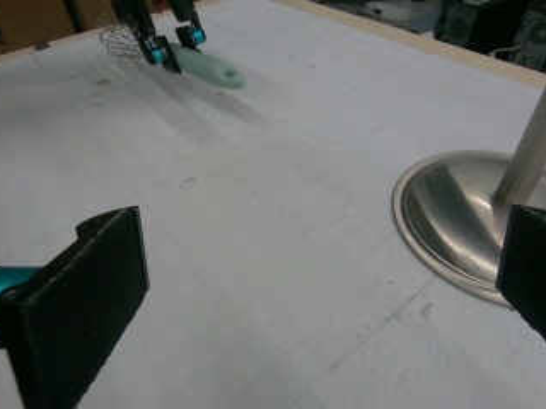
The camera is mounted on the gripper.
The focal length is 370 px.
[request] What's the z-distance of the whisk at (210, 69) from the camera in mm?
[reply] about 345 mm
[request] What's the distance from my viewpoint to point (321, 104) in mm?
[reply] about 378 mm
[request] How much distance separates the camera from point (524, 385) in mm?
[reply] about 173 mm
[request] Now find how far the whisk at (210, 69) is from point (524, 385). In mm, please.
[reply] about 326 mm
[request] Estimate how far point (517, 113) lies from point (396, 31) in the physical scene. In mm, please.
[reply] about 242 mm
[request] What is the range offset of point (396, 31) behind point (434, 339) in mm?
[reply] about 322 mm
[request] What's the depth of point (517, 113) in this frame in mm?
[reply] about 339 mm
